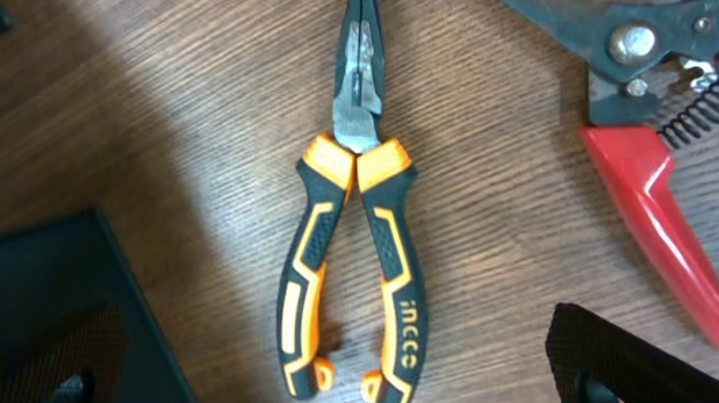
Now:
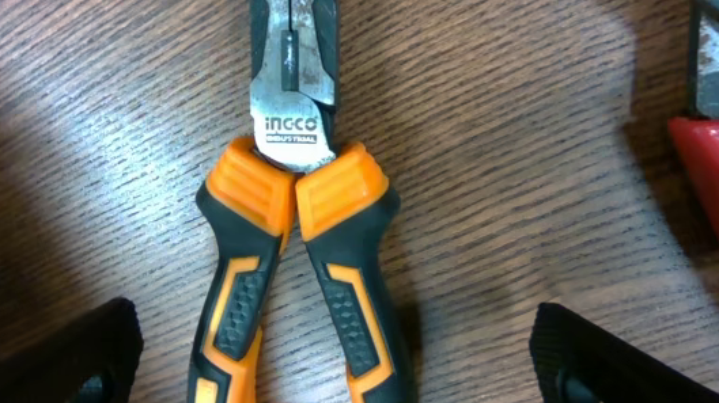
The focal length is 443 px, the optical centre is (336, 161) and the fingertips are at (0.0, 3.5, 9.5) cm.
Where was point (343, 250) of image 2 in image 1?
[383, 199]
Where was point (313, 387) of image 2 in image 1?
[357, 307]
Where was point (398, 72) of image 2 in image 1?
[419, 98]
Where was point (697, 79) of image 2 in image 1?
[590, 104]
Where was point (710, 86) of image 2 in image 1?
[596, 108]
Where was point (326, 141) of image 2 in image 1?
[376, 135]
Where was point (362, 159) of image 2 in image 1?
[396, 145]
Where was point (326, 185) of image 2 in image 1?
[375, 159]
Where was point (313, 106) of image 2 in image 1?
[369, 114]
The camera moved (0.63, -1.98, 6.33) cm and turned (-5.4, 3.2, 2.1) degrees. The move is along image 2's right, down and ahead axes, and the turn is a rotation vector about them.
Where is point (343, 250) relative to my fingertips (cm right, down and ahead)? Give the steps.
Match in image 1: (383, 199)
Lens distortion: small
With the camera's turn undone = (383, 199) rotated by (5.4, -3.2, -2.1) degrees = (359, 156)
Shift in y = 156 − 250 = -94 px
Pixels from centre = 156 − 161 = -5 px
Depth = (focal length × move down − pixels from centre × move ahead) / shift = (443 × (-1.98) − (-5) × 6.33) / (-94) = (-877.14 − (-31.65)) / (-94) = -845.49 / (-94) = 9.0 cm
Right of the camera = (x − centre x) × depth / focal length = (343 − 336) × 9.0 / 443 = 0.1 cm
Down from the camera = (y − centre y) × depth / focal length = (250 − 161) × 9.0 / 443 = 1.8 cm
From the fingertips = (right, down, depth) − fingertips = (0.1, 1.8, 9.0) − (0.0, 3.5, 9.5) = (0.1, -1.7, -0.5) cm
Between the fingers? maybe
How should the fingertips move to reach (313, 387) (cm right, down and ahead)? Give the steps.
Match in image 1: (357, 307)
Lens distortion: small
With the camera's turn undone = (357, 307) rotated by (5.4, -3.2, -2.1) degrees = (336, 261)
Shift in y = 261 − 387 = -126 px
Pixels from centre = 261 − 161 = 100 px
Depth = (focal length × move down − pixels from centre × move ahead) / shift = (443 × (-1.98) − 100 × 6.33) / (-126) = (-877.14 − 633) / (-126) = -1510.14 / (-126) = 12.0 cm
Right of the camera = (x − centre x) × depth / focal length = (313 − 336) × 12.0 / 443 = -0.6 cm
Down from the camera = (y − centre y) × depth / focal length = (387 − 161) × 12.0 / 443 = 6.1 cm
From the fingertips = (right, down, depth) − fingertips = (-0.6, 6.1, 12.0) − (0.0, 3.5, 9.5) = (-0.6, 2.6, 2.5) cm
Between the fingers? no
